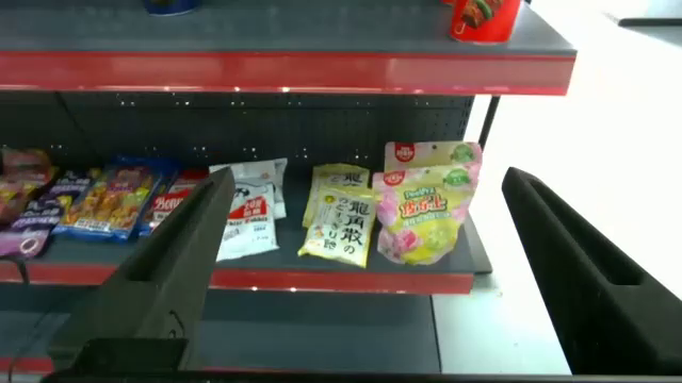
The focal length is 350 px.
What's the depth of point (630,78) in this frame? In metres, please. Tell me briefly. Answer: 2.15 m, roughly.
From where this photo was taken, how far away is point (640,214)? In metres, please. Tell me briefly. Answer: Approximately 1.49 m.
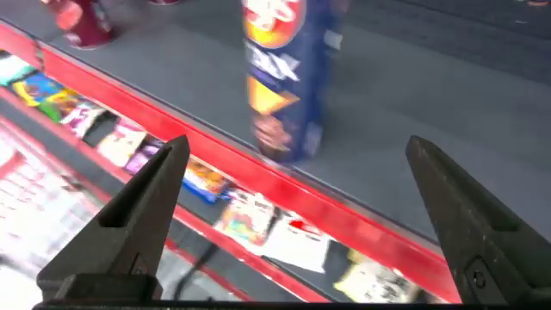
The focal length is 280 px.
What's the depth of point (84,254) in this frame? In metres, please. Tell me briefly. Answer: 0.07 m, roughly.
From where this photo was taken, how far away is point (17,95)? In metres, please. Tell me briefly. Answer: Approximately 0.91 m.
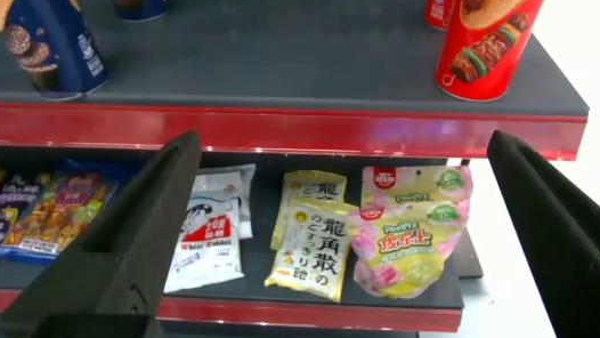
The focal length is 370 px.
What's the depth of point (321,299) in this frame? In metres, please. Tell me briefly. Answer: 0.64 m, roughly.
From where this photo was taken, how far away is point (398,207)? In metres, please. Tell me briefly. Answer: Approximately 0.52 m.
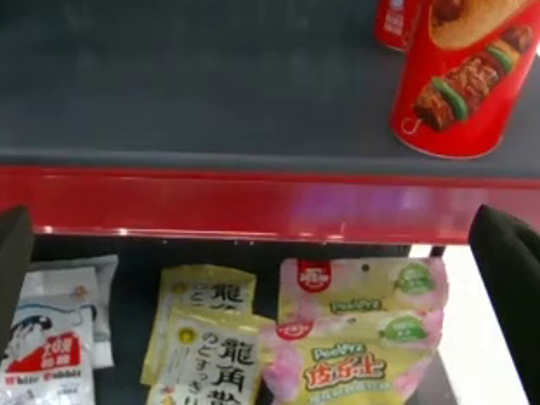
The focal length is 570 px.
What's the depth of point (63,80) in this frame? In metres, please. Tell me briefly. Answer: 0.40 m, roughly.
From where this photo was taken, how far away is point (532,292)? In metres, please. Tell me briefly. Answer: Approximately 0.11 m.
